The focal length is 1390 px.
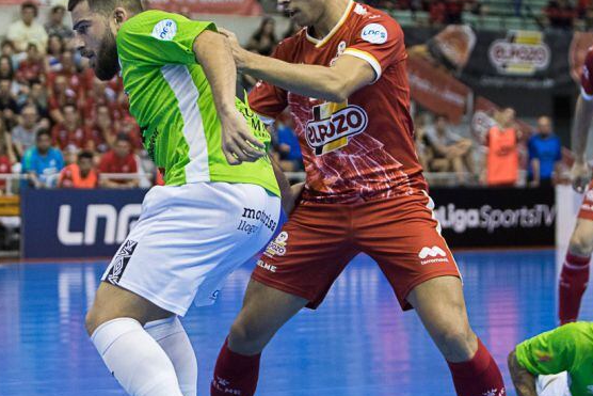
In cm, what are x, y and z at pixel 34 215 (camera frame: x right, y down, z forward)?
(-379, 25, 1999)

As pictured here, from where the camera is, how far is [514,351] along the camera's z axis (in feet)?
22.6

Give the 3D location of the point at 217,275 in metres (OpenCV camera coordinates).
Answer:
(-0.30, 0.29, 5.20)

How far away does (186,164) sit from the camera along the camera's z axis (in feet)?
16.7

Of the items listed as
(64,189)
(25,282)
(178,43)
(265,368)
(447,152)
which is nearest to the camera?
(178,43)

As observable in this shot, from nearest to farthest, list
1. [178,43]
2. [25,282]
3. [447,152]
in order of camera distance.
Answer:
[178,43] < [25,282] < [447,152]

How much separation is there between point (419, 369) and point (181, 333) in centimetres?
364

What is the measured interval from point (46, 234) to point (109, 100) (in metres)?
2.97

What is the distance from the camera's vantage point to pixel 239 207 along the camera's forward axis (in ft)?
16.6

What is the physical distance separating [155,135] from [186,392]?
107 cm

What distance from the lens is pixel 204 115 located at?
16.8ft

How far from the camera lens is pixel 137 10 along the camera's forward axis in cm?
530

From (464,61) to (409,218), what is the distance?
2168cm

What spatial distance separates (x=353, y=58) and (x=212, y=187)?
0.72 metres

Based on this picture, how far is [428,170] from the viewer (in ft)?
79.3

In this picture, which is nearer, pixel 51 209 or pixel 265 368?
pixel 265 368

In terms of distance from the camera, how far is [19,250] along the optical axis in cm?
2015

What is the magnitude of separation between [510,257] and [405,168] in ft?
52.2

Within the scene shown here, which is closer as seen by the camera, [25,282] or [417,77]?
[25,282]

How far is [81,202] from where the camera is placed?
20181 millimetres

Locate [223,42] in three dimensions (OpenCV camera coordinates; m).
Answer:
(-0.25, -0.53, 4.76)

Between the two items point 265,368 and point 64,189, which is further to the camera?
point 64,189

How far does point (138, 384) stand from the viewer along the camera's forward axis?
4.90 m
